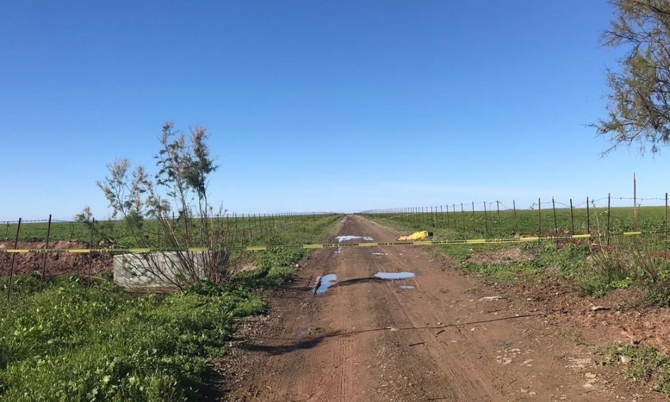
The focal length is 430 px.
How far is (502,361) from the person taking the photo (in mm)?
5398

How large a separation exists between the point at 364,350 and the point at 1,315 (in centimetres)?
695

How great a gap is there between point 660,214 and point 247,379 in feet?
180

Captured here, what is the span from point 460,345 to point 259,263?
10380mm

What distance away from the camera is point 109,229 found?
12.3m

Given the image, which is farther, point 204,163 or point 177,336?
point 204,163

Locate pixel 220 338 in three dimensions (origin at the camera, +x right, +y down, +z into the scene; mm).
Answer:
(-1822, 2172, 6789)

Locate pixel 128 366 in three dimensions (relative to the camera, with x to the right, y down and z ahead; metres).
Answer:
(-2.37, 1.90, 4.93)

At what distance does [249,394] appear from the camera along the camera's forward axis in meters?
4.86

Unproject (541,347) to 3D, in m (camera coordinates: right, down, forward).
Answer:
(2.78, 1.98, 5.79)

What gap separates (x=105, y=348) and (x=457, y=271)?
9.87 metres

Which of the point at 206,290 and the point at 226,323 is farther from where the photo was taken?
the point at 206,290

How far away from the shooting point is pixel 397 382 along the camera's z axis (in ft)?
16.2

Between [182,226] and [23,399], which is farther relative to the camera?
[182,226]

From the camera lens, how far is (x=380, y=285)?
1137 centimetres

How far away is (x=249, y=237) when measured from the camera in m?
25.8

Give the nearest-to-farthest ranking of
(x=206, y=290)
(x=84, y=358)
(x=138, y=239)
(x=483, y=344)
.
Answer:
(x=84, y=358) < (x=483, y=344) < (x=206, y=290) < (x=138, y=239)

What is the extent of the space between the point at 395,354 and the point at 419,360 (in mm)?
400

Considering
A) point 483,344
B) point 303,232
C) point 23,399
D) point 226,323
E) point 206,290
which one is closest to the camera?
point 23,399

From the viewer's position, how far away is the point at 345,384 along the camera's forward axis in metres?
4.95

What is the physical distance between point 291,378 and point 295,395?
0.53 m

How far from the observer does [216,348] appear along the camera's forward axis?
6.39 meters

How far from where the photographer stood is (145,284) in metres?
11.9
